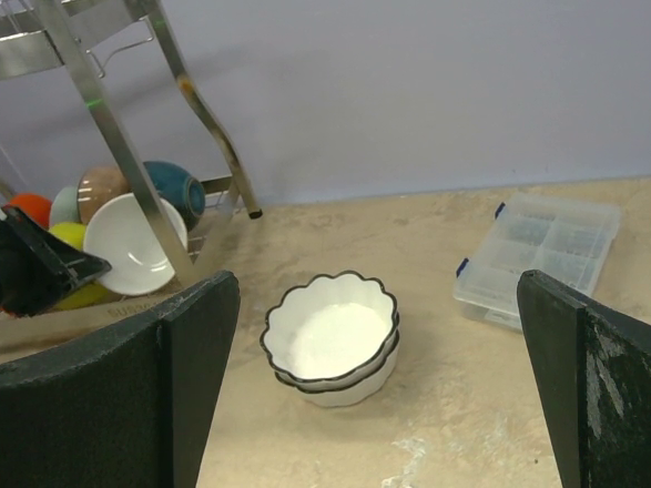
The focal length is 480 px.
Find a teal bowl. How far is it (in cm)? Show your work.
Pixel: (179, 187)
Edges: (157, 161), (201, 214)
Span in the image = √((201 − 157)² + (214 − 161)²) = 69 px
Real span ≈ 9.5 cm
Depth = focal length × real span ÷ span in the image = 480 × 9.5 ÷ 69 = 66.1 cm
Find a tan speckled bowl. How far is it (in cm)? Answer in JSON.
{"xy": [104, 185], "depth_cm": 66.2}
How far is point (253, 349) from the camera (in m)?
0.566
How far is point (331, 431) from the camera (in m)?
0.460
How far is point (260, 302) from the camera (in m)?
0.633
